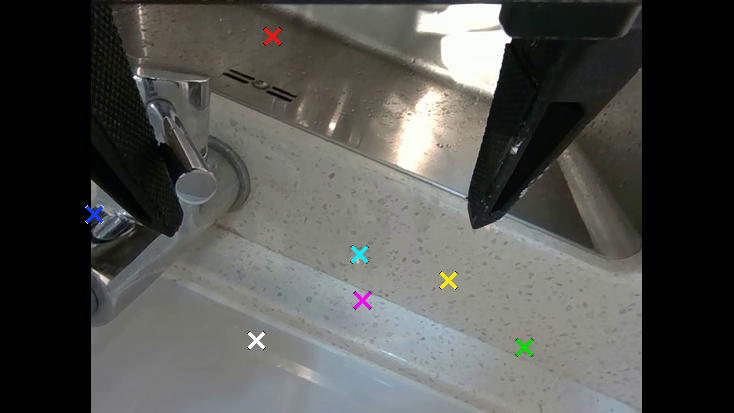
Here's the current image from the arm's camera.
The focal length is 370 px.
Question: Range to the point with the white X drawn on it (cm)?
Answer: 22.5 cm.

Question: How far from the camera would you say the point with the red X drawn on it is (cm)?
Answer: 31.6 cm.

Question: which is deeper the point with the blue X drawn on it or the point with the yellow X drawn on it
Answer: The point with the yellow X drawn on it.

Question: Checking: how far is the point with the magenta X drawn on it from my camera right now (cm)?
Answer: 24.9 cm.

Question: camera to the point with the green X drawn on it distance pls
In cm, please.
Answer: 24.9 cm.

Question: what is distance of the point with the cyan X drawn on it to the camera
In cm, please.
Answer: 24.1 cm.

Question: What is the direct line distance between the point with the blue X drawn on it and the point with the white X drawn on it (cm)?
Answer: 12.2 cm.

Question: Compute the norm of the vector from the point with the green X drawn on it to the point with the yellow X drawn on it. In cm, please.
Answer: 7.2 cm.

